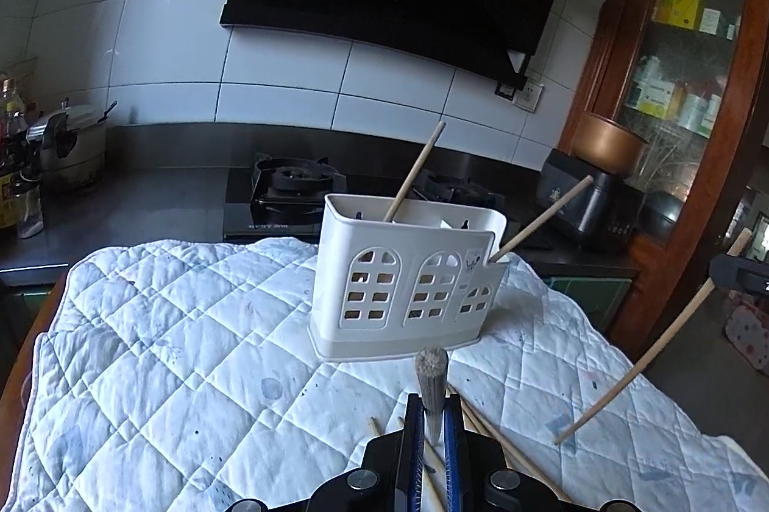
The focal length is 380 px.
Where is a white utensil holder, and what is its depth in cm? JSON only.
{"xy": [407, 300], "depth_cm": 34.2}
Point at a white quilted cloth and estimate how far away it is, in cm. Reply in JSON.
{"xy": [187, 355], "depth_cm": 28.9}
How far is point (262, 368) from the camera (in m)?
0.310
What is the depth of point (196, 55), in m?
0.626
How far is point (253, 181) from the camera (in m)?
0.706
